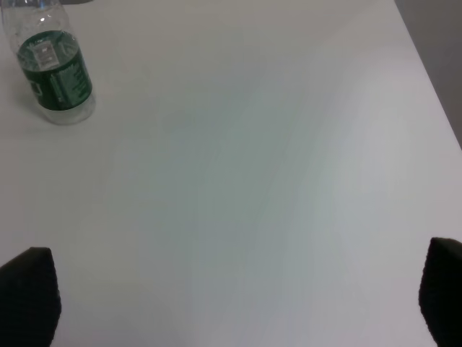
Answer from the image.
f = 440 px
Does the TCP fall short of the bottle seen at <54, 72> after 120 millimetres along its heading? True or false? true
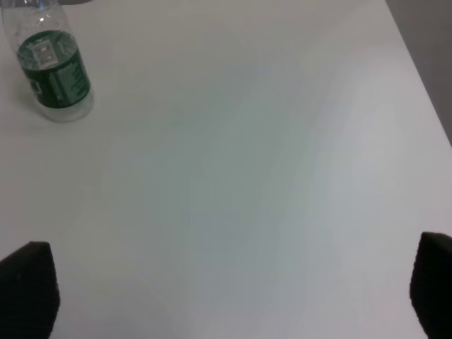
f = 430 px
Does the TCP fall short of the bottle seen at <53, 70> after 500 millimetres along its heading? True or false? false
